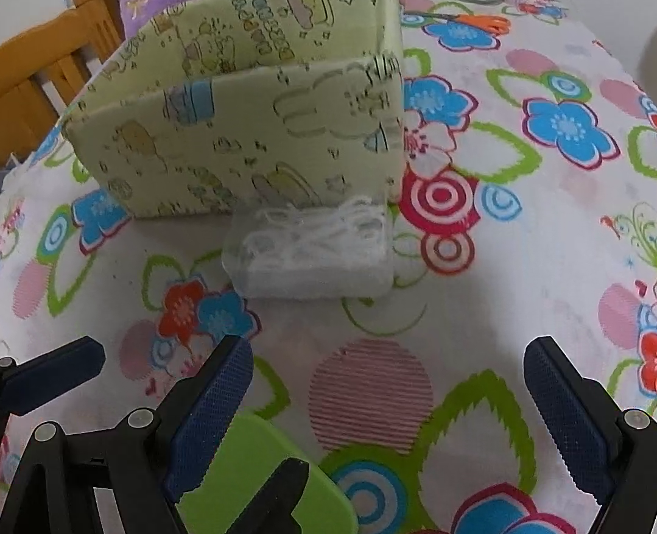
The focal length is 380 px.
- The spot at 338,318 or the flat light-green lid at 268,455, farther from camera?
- the spot at 338,318
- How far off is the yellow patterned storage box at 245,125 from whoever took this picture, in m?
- approx. 0.166 m
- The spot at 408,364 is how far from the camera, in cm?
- approx. 16.9 cm
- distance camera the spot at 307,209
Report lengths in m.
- approx. 0.210 m
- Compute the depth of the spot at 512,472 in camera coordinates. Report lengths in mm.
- approx. 133 mm
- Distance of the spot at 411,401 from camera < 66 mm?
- no
